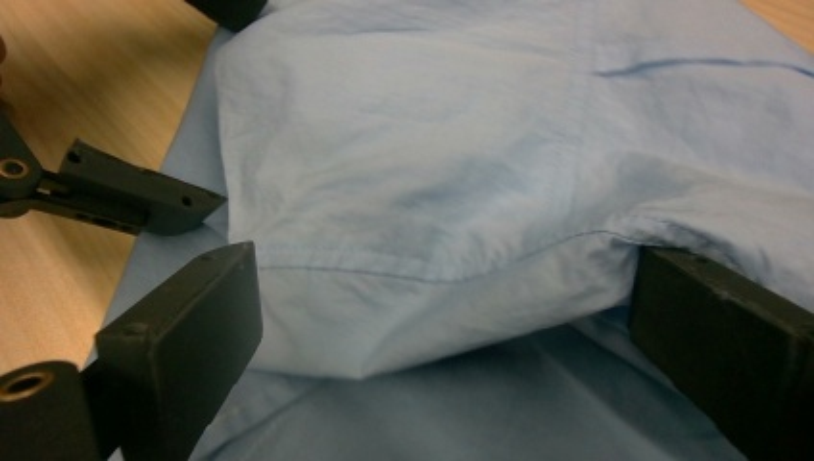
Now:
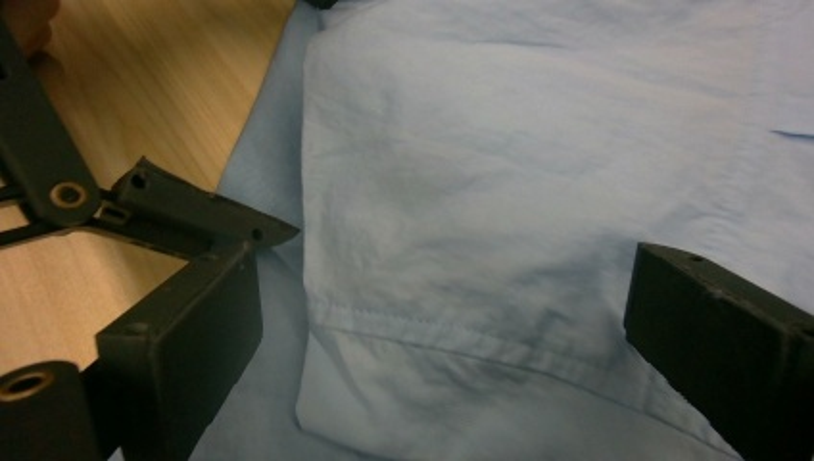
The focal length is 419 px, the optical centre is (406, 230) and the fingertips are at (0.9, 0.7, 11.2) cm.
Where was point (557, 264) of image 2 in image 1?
[431, 186]
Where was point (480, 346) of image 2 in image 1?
[378, 263]
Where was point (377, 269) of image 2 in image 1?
[284, 212]
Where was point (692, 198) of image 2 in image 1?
[535, 128]
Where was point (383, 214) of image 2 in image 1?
[287, 170]
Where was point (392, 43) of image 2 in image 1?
[284, 41]
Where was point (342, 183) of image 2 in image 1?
[254, 154]
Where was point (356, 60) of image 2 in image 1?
[256, 58]
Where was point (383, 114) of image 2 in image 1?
[281, 95]
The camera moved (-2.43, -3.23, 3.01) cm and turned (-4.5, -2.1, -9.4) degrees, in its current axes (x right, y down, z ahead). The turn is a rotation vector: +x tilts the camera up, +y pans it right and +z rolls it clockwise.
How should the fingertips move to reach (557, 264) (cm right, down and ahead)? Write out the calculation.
Same point in image 1: (431, 186)
Lens distortion: small
Corrected for the turn = (431, 186) rotated by (4.5, 2.1, 9.4) degrees = (456, 158)
Parallax in y = 158 - 264 = -106 px
Pixels from centre = 158 - 230 = -72 px
Depth = (focal length * move down - pixels from centre * move ahead) / parallax = (419 * (-3.23) - (-72) * 3.01) / (-106) = (-1353.37 - (-216.72)) / (-106) = -1136.65 / (-106) = 10.7 cm
Right of the camera = (x - centre x) * depth / focal length = (557 - 406) * 10.7 / 419 = 3.9 cm
Down from the camera = (y - centre y) * depth / focal length = (264 - 230) * 10.7 / 419 = 0.9 cm
From the fingertips = (right, down, depth) - fingertips = (3.9, 0.9, 10.7) - (0.9, 0.7, 11.2) = (3.0, 0.2, -0.5) cm
Is that point where the fingertips would close? maybe
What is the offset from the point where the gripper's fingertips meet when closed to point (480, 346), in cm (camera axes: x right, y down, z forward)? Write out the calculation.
Same point in image 1: (378, 263)
Lens distortion: small
Corrected for the turn = (378, 263) rotated by (4.5, 2.1, 9.4) degrees = (391, 226)
Parallax in y = 226 - 346 = -120 px
Pixels from centre = 226 - 230 = -4 px
Depth = (focal length * move down - pixels from centre * move ahead) / parallax = (419 * (-3.23) - (-4) * 3.01) / (-120) = (-1353.37 - (-12.04)) / (-120) = -1341.33 / (-120) = 11.2 cm
Right of the camera = (x - centre x) * depth / focal length = (480 - 406) * 11.2 / 419 = 2.0 cm
Down from the camera = (y - centre y) * depth / focal length = (346 - 230) * 11.2 / 419 = 3.1 cm
From the fingertips = (right, down, depth) - fingertips = (2.0, 3.1, 11.2) - (0.9, 0.7, 11.2) = (1.1, 2.4, 0.0) cm
Is that point where the fingertips would close? no
